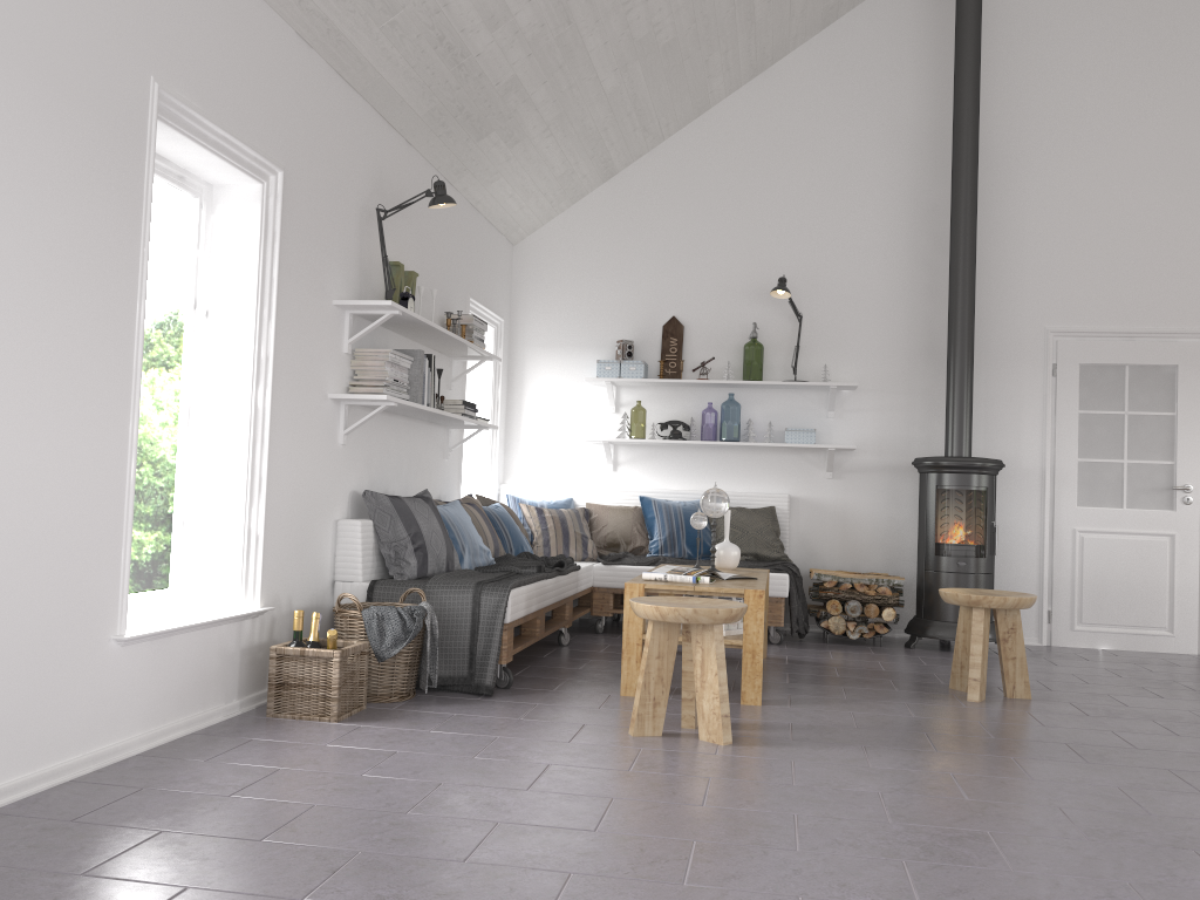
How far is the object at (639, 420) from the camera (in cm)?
712.7
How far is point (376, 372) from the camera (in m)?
4.863
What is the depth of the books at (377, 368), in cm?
486.7
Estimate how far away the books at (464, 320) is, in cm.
604.8
